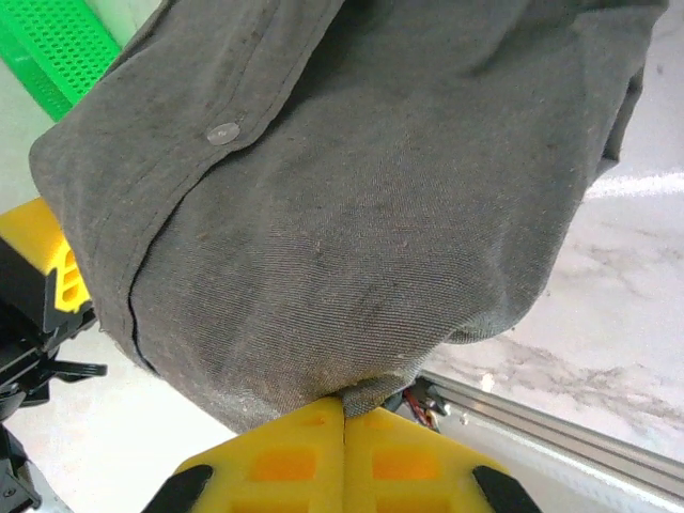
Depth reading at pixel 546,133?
Approximately 4.7 inches
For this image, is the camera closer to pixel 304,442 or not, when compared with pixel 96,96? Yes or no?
Yes
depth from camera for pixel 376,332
Approximately 3.5 inches
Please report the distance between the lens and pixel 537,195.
Approximately 4.4 inches
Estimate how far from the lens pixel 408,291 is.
Approximately 3.7 inches
